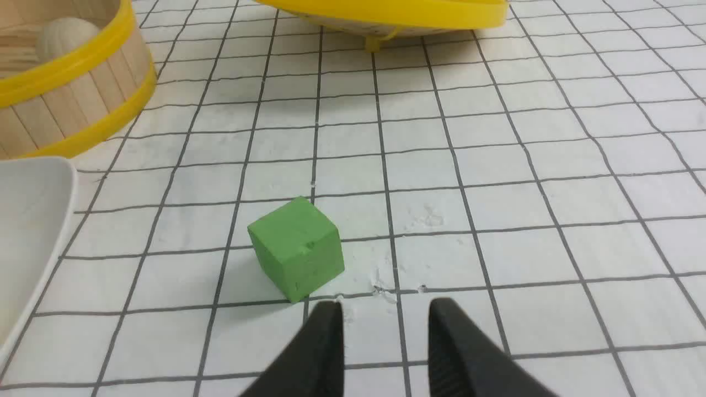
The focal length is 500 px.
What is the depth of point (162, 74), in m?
0.47
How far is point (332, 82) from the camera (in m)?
0.43
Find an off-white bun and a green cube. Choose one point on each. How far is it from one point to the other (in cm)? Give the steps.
Off-white bun: pixel (61, 36), depth ≈ 37.8 cm
Green cube: pixel (297, 248), depth ≈ 24.4 cm
Offset in the image plane ≈ 24.6 cm
Depth offset = 37.8 - 24.4 = 13.4 cm
Total distance = √(offset in the image plane² + depth offset²) = √(24.6² + 13.4²) = 28.0 cm
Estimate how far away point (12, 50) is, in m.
0.46
